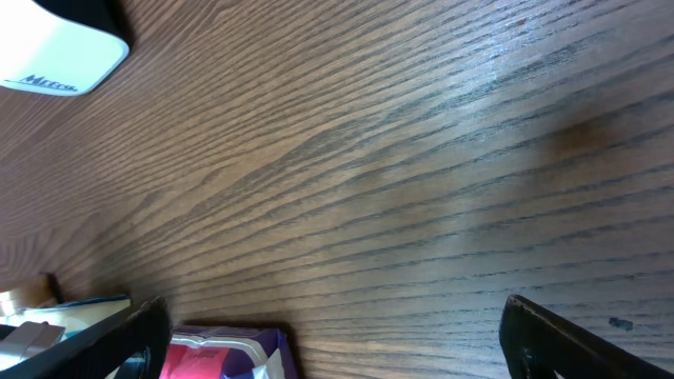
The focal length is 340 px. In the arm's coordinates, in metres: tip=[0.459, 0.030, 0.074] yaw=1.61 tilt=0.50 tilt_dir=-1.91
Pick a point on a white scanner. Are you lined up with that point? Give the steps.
White scanner: at (64, 46)
Where the gripper would land: (409, 224)
Offset right in the image ≈ -0.209 m
Offset up in the image ≈ 0.089 m
Image right, in the arm's axes = (cos(yaw), sin(yaw)) = (cos(1.61), sin(1.61)) = (-0.039, 0.999)
Image up, in the arm's axes = (-sin(yaw), cos(yaw)) = (-0.999, -0.039)
Move = offset right × image right + offset up × image up = -0.209 × (-0.039, 0.999) + 0.089 × (-0.999, -0.039) = (-0.081, -0.212) m
Goal = tip + move = (0.459, 0.030) + (-0.081, -0.212) = (0.378, -0.182) m
Length of the move = √((-0.081)² + (-0.212)²) = 0.227 m
Lined up (within 0.02 m)? 0.227 ≥ 0.02, so no
